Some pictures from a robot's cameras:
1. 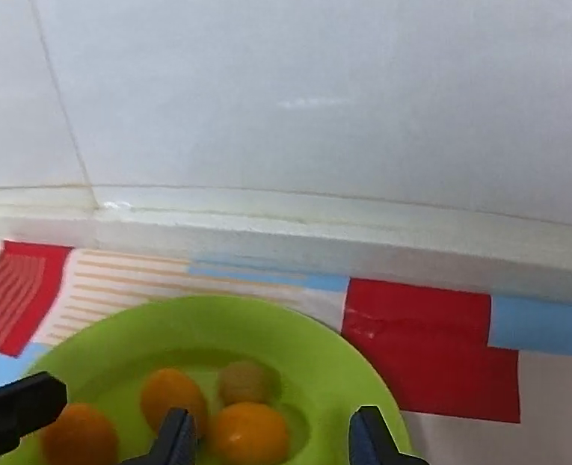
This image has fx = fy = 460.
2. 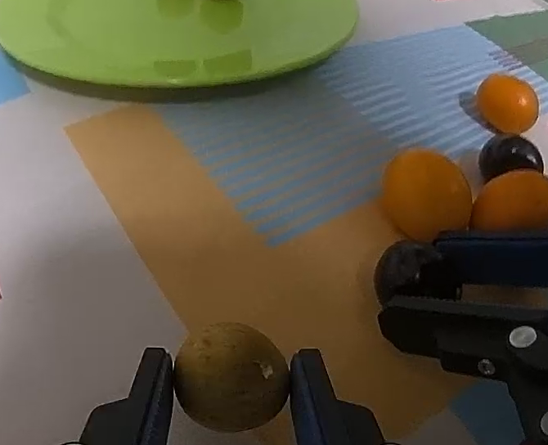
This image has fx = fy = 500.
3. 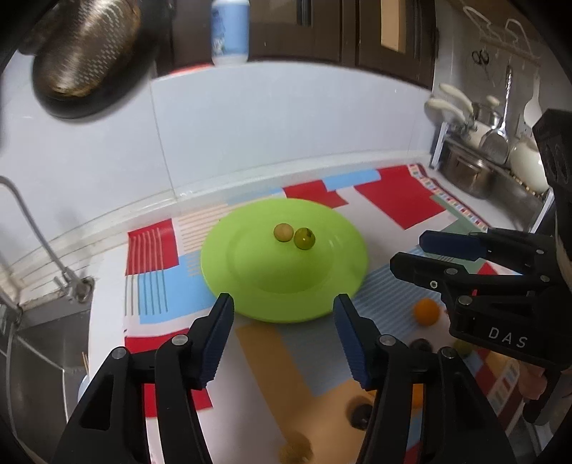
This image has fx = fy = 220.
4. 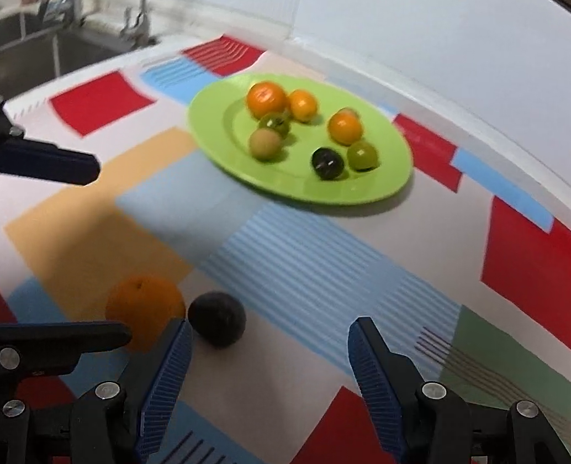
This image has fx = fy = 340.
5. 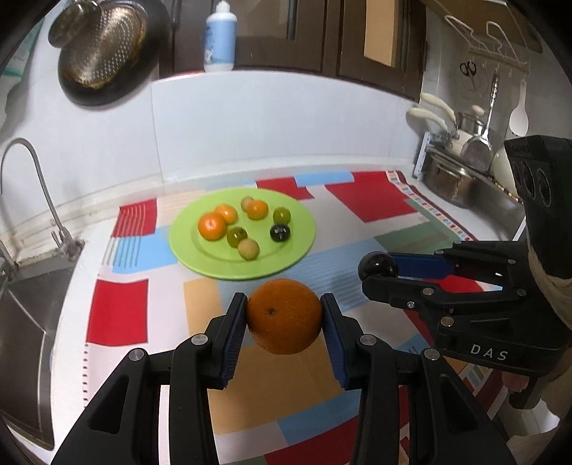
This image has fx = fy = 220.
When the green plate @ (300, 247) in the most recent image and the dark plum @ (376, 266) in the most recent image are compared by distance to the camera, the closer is the dark plum.
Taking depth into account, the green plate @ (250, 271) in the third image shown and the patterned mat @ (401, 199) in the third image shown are 13.5 inches apart.
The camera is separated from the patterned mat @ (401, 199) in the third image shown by 16.0 inches.
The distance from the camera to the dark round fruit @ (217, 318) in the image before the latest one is 6.4 inches.
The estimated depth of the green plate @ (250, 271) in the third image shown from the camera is 10.7 inches.
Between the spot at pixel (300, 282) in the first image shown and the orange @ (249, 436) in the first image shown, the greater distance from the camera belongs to the spot at pixel (300, 282) in the first image shown.
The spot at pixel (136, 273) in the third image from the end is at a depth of 10.2 inches.
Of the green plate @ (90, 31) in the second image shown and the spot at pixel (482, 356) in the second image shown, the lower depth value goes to the spot at pixel (482, 356) in the second image shown.
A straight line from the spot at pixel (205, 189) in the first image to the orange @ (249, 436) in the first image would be 6.4 inches long.
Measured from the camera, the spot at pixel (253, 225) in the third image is 13.0 inches away.
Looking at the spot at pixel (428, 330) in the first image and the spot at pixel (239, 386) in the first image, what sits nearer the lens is the spot at pixel (239, 386) in the first image.
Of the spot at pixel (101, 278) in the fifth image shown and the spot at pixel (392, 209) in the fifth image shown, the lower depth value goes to the spot at pixel (101, 278) in the fifth image shown.
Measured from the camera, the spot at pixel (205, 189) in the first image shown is 11.4 inches away.
